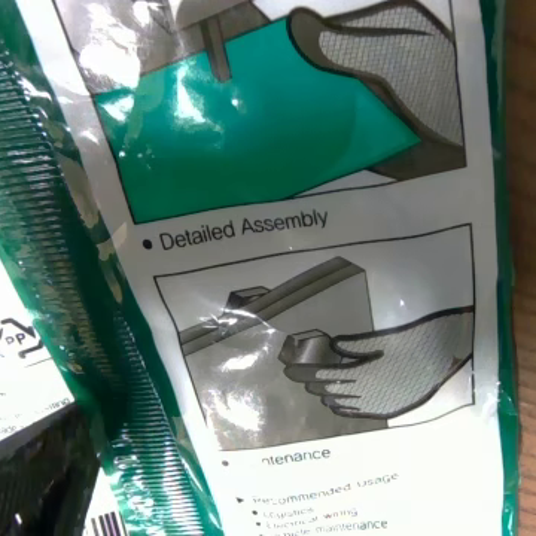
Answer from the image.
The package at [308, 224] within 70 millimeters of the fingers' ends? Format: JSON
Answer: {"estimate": true}
